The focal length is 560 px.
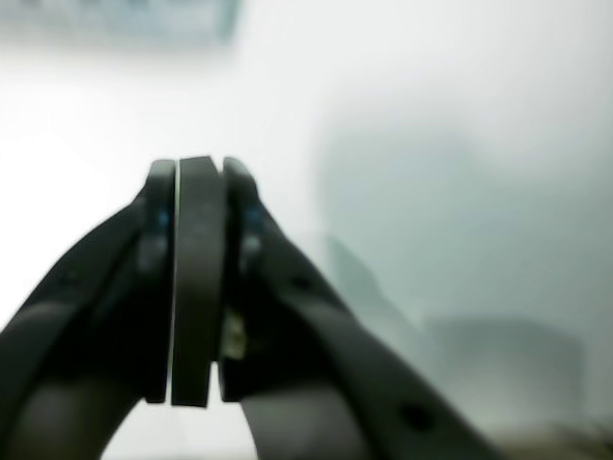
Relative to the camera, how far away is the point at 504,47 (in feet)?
0.59

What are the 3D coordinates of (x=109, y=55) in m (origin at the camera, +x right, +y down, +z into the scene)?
(-0.064, -0.057, 0.175)

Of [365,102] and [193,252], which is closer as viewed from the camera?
[193,252]

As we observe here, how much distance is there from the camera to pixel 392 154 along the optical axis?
18.0cm

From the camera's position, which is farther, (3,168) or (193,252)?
(3,168)

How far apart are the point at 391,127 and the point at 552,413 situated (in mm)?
101

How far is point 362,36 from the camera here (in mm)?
179

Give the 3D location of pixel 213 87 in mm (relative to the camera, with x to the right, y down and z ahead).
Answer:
(-30, -46, 179)

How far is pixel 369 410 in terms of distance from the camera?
66 millimetres

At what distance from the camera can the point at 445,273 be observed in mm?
184

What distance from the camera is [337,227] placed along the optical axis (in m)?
0.18

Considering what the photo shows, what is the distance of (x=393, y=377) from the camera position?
0.07 m

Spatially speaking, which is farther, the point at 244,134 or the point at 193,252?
the point at 244,134

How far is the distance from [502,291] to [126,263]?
133 mm

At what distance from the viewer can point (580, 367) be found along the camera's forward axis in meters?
0.19

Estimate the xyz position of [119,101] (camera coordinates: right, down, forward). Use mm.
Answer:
(-61, -43, 178)

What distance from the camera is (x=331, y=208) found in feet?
0.59

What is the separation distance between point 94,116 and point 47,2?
0.04m

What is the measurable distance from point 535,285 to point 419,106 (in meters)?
0.07

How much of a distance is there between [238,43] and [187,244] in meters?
0.10

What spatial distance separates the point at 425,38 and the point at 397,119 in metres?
0.03
